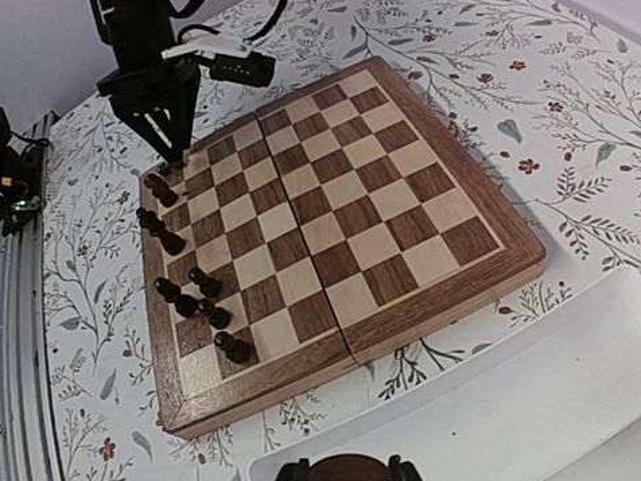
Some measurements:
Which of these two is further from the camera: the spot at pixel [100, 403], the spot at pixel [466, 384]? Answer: That's the spot at pixel [100, 403].
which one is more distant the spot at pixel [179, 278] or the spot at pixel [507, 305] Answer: The spot at pixel [179, 278], by depth.
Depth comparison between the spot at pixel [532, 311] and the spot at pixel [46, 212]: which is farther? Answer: Farther: the spot at pixel [46, 212]
